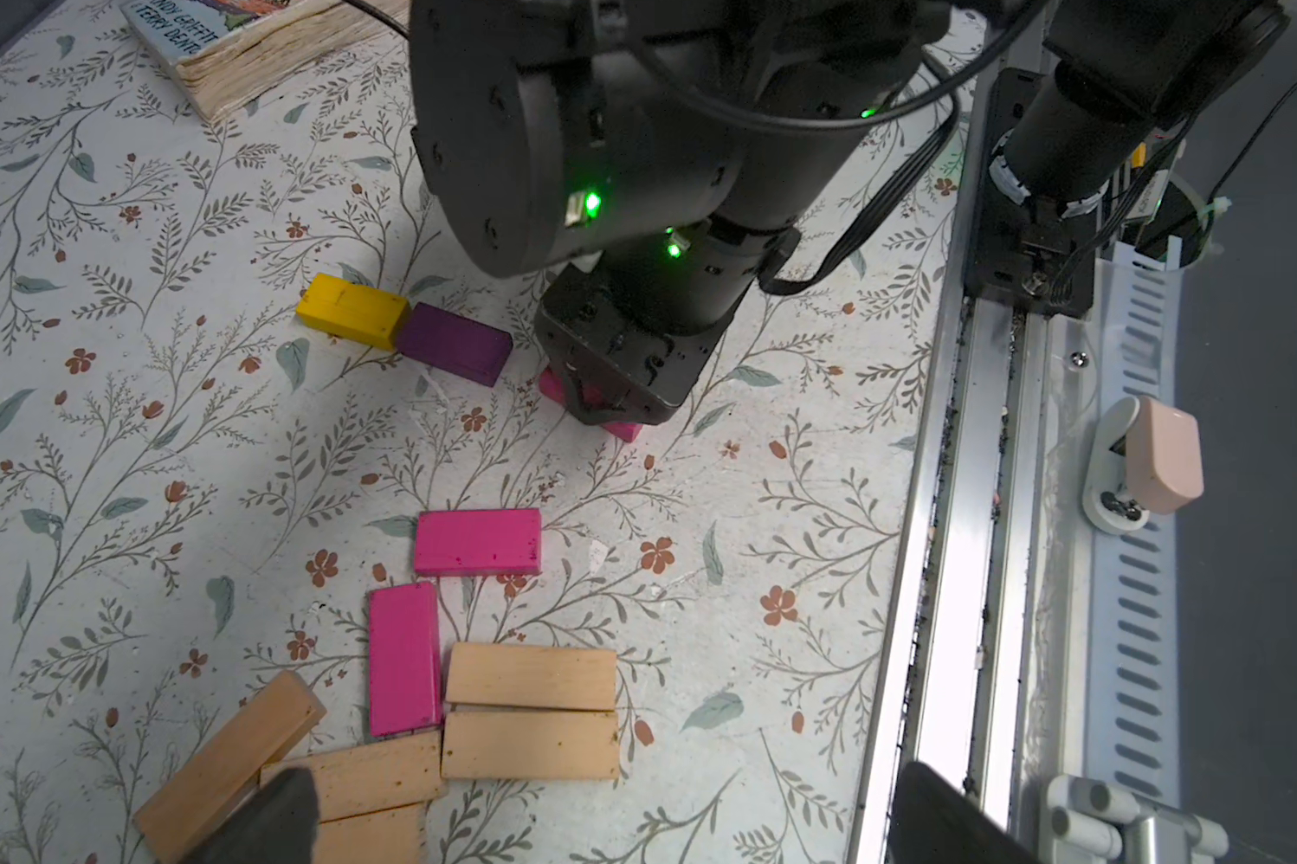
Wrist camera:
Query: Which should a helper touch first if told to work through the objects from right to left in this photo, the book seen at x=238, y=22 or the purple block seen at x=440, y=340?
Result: the purple block
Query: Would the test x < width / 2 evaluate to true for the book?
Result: yes
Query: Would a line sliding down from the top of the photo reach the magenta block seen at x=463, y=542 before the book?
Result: no
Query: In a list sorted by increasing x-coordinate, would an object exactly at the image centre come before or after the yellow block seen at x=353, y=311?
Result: after
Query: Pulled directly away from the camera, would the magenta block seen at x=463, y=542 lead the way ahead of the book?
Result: no
